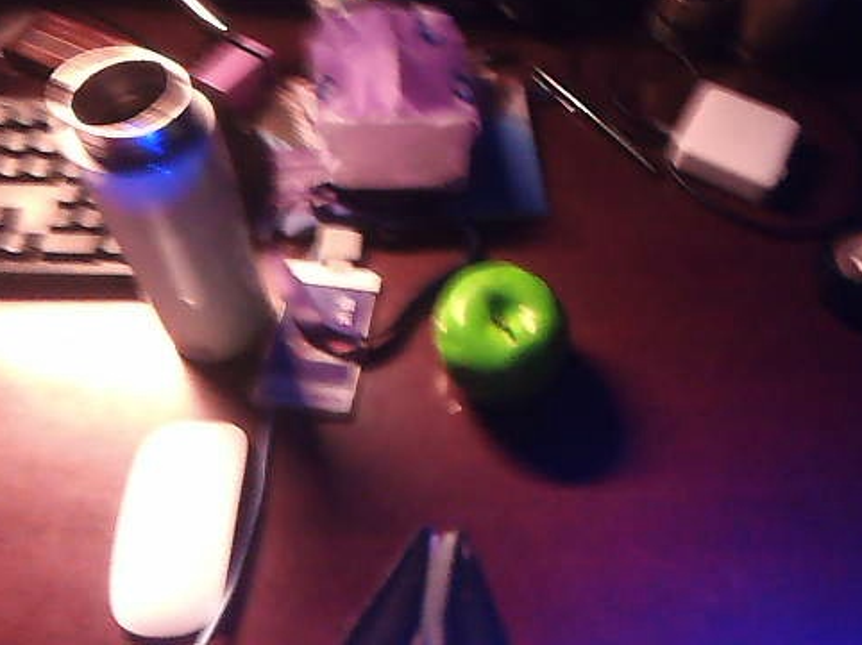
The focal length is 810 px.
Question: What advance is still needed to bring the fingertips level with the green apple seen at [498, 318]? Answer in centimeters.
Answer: 32

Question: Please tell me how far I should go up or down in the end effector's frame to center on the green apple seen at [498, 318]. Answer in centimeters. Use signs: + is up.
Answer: -20

